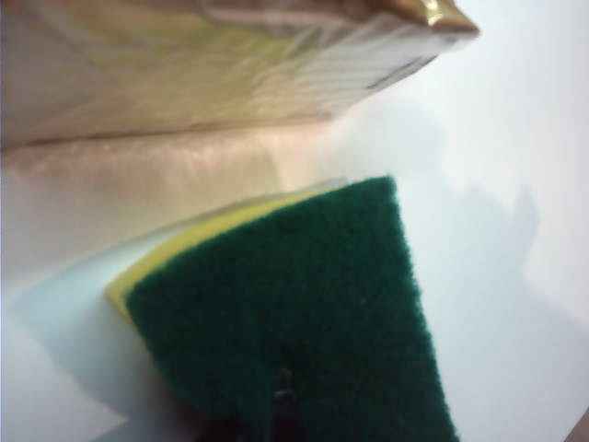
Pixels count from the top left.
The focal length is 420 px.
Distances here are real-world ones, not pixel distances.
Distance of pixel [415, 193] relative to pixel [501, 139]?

0.07 metres

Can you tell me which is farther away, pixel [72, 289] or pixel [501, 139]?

pixel [501, 139]

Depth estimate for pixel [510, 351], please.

0.18 metres

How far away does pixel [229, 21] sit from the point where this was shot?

0.06 metres

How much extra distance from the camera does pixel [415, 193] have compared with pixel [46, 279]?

0.07 metres

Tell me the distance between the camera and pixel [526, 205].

0.20 metres

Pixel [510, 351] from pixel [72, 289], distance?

0.17 metres

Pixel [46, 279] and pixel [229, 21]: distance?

0.06 metres

